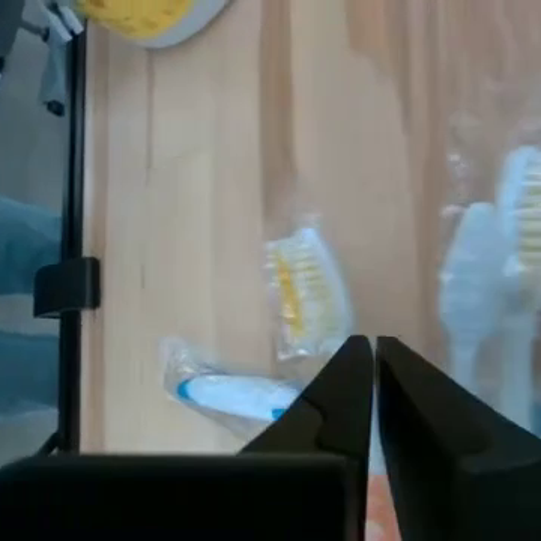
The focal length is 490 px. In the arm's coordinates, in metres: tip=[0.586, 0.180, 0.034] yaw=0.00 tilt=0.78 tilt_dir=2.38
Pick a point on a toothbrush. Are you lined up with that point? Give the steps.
Toothbrush: pixel (471, 271)
Where the gripper would land if lowered straight down: (434, 352)
Offset right in the picture ≈ 0.013 m
Offset up in the picture ≈ 0.021 m
Picture right, in the arm's axes = (cos(yaw), sin(yaw)) = (cos(0.00), sin(0.00)) = (1.000, 0.000)
Picture up, in the arm's axes = (-sin(yaw), cos(yaw)) = (0.000, 1.000)
Move = offset right × picture right + offset up × picture up = 0.013 × (1.000, 0.000) + 0.021 × (0.000, 1.000) = (0.013, 0.021) m
New position = tip + move = (0.586, 0.180) + (0.013, 0.021) = (0.599, 0.201) m
Length of the move = √(0.013² + 0.021²) = 0.025 m
Lined up (within 0.02 m)? 0.025 ≥ 0.02, so no
